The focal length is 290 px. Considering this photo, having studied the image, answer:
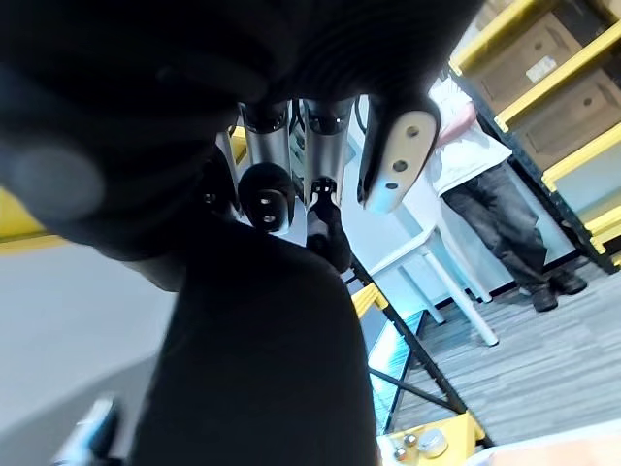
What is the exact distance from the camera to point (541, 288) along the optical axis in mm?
1462

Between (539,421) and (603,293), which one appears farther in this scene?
(603,293)

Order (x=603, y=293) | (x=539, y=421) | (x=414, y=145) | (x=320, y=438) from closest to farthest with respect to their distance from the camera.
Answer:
1. (x=320, y=438)
2. (x=414, y=145)
3. (x=539, y=421)
4. (x=603, y=293)

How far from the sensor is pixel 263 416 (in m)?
0.062

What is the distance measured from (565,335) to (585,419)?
0.515 meters

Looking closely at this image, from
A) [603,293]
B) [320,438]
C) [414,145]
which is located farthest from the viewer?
[603,293]

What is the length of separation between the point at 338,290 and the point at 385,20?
6.5 centimetres

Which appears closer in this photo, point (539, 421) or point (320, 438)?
point (320, 438)

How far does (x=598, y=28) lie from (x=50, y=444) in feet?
8.598

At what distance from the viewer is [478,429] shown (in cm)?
81.4

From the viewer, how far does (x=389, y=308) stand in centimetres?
92.9

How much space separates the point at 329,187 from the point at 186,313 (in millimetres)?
76

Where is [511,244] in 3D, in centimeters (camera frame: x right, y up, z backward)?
(105.7, -1.4, -148.6)

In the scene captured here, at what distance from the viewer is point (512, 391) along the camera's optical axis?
1.096 m

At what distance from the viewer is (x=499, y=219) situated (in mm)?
1487

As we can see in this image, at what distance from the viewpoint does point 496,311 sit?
1.821 metres

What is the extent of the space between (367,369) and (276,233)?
0.061m

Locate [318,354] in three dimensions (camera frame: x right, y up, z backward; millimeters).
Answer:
(4, -28, -74)

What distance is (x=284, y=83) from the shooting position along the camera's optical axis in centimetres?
6.3

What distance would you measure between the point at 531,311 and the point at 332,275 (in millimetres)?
1930

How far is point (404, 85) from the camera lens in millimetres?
67

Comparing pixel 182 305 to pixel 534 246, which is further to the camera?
pixel 534 246

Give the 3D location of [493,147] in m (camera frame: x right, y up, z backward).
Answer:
(0.940, 0.465, -1.453)
